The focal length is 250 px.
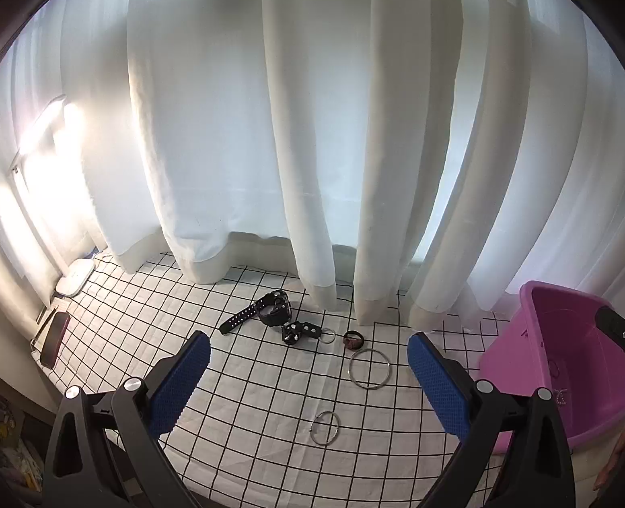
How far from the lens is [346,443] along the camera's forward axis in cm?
27.2

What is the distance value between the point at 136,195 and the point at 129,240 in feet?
0.369

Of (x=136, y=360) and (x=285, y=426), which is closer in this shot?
(x=285, y=426)

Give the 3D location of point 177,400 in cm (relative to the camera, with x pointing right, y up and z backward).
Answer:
(-5.0, -5.3, -7.0)

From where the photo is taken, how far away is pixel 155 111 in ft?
0.827

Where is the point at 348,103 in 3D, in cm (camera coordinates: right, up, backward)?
(4.9, 20.4, -28.8)

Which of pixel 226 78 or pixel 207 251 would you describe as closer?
pixel 226 78

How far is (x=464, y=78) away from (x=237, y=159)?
374mm

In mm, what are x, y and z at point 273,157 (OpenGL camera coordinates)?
(-61, 153, -368)

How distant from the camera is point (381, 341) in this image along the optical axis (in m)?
0.397

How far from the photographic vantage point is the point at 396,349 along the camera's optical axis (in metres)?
0.384

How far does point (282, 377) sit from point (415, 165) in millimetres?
347

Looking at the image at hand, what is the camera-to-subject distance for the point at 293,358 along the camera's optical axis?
37.5 cm

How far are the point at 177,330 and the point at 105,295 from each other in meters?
0.267

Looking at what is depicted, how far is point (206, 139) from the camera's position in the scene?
331 mm

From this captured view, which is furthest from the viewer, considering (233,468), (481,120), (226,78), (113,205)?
(113,205)

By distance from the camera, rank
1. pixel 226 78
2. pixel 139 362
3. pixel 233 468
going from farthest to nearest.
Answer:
1. pixel 139 362
2. pixel 226 78
3. pixel 233 468

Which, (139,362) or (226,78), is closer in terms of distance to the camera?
(226,78)

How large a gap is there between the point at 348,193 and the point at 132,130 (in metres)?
0.435

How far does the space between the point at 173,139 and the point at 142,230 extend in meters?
0.296

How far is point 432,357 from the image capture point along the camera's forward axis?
85 mm

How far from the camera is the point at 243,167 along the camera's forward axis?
1.279 feet

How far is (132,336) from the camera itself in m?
0.376
